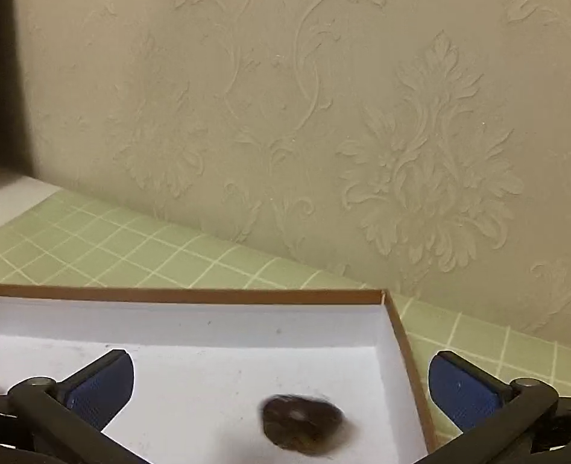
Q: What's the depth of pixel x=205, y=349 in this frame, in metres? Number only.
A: 0.278
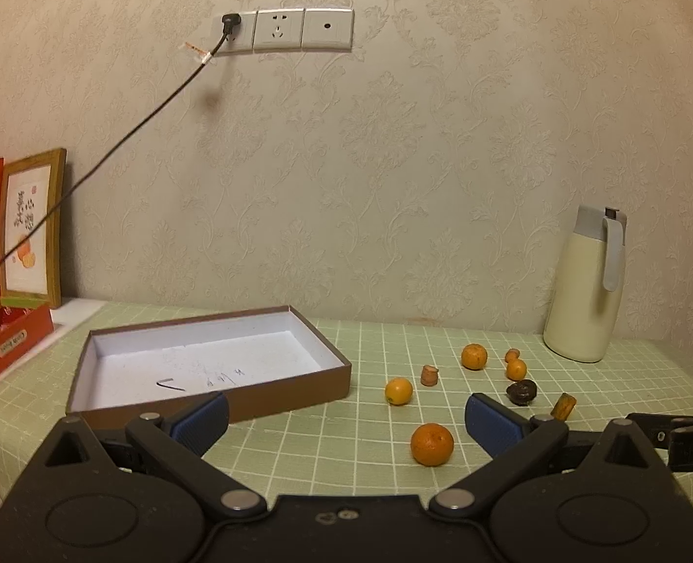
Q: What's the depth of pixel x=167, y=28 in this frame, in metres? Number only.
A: 0.535
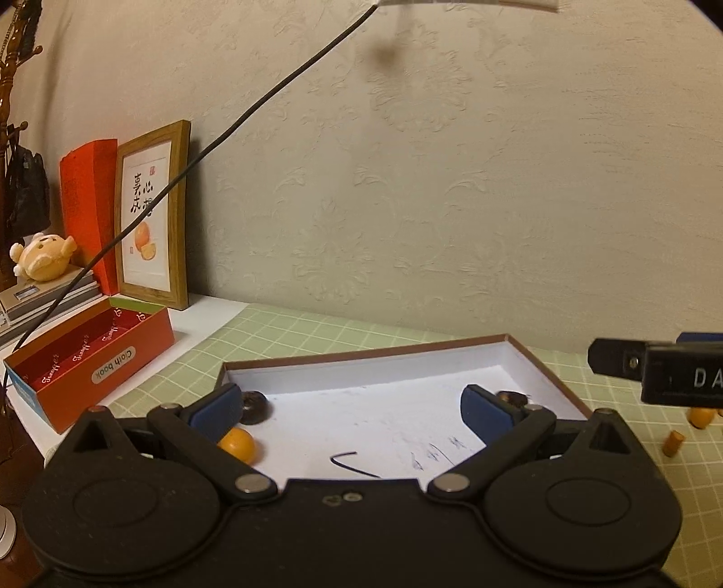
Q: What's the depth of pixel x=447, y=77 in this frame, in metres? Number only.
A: 0.360
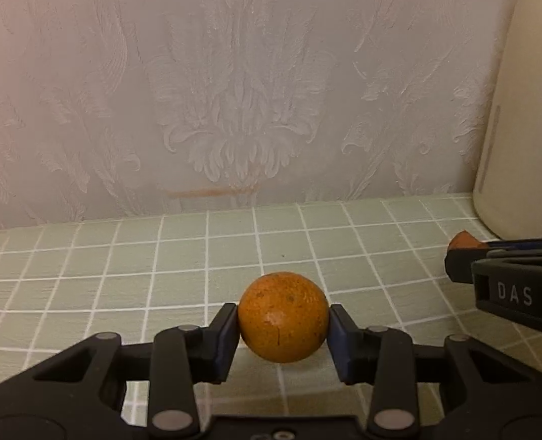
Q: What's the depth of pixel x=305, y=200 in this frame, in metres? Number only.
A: 0.359
